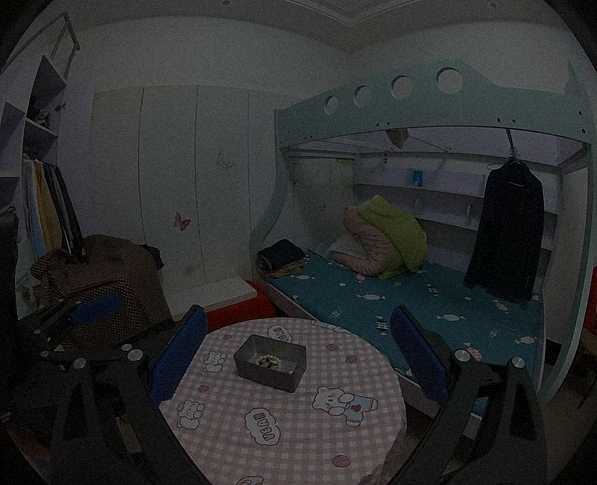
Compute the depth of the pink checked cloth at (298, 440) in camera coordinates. 0.31 m
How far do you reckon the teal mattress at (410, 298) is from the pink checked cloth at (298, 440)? 1.16 m
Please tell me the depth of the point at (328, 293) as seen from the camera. 1.39 m
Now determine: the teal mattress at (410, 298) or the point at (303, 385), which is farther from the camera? The teal mattress at (410, 298)
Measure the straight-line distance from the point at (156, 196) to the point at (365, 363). 1.47 m
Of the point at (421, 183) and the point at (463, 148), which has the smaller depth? The point at (463, 148)
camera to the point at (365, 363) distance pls 0.49 m
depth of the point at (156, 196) 1.28 m
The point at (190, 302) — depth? 1.35 m
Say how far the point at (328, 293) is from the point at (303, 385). 0.96 m
